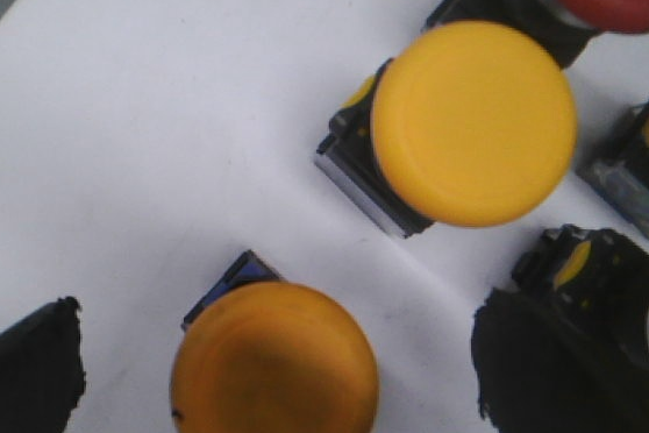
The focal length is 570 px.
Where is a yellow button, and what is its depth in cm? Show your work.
Pixel: (473, 112)
Opposite edges: (372, 123), (576, 123)
Span in the image = 576 − 372 = 204 px
True span ≈ 3.7 cm
Depth = focal length × true span / span in the image = 570 × 3.7 / 204 = 10.3 cm
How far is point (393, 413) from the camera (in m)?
0.177
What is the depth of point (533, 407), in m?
0.088
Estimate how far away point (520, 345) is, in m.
0.092
